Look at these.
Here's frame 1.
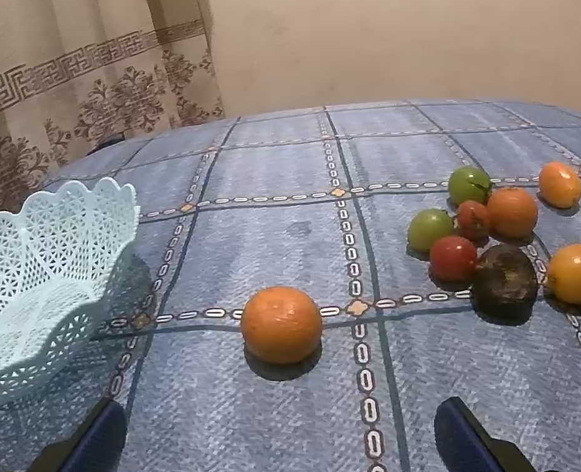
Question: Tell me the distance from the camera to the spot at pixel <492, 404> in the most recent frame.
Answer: Around 14.2 cm.

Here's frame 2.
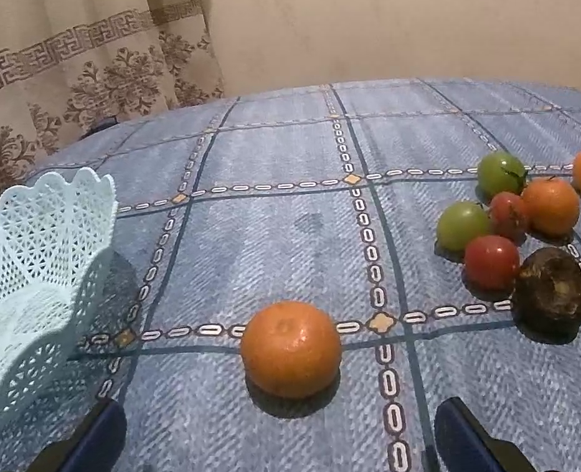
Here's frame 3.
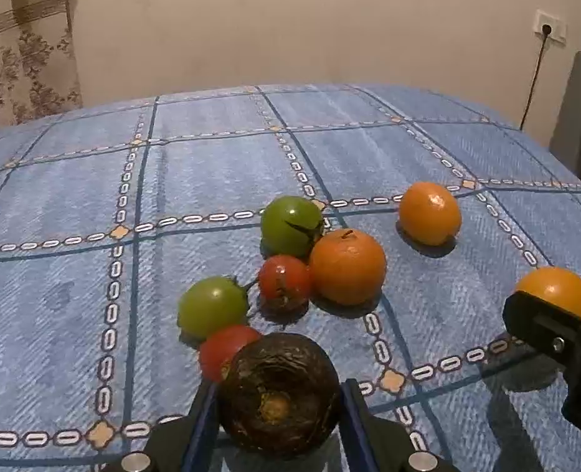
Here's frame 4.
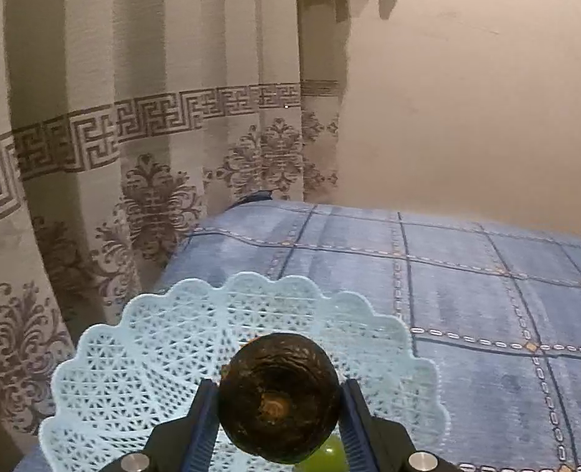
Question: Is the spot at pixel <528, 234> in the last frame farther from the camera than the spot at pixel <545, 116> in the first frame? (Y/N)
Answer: Y.

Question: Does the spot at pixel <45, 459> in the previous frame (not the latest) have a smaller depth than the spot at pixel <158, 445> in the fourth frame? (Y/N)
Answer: N.

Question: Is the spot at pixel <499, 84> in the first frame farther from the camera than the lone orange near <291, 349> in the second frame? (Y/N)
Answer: Y.

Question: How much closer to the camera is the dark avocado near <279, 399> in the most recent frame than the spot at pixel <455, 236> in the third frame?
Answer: 12.5 cm.

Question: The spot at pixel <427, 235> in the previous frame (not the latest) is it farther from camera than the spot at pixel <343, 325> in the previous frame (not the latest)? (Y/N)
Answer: Y.

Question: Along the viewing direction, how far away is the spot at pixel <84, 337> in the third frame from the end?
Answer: Around 17.9 cm.

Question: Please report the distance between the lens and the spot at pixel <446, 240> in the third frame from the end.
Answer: Around 18.9 cm.

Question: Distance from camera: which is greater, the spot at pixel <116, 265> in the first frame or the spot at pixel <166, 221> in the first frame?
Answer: The spot at pixel <166, 221> in the first frame.

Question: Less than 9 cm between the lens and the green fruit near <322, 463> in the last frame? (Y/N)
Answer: N.

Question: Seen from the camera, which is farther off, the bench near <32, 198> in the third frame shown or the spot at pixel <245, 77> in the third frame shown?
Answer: The spot at pixel <245, 77> in the third frame shown.

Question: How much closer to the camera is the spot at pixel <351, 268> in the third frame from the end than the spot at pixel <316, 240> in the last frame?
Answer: 25.0 cm.

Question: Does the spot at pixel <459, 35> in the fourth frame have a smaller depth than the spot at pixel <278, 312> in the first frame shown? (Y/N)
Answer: N.

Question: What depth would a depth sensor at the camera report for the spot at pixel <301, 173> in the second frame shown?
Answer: Around 28.5 cm.

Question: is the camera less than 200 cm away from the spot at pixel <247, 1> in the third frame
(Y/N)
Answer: Y.

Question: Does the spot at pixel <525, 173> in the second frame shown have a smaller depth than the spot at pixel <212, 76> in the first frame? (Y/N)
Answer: Y.

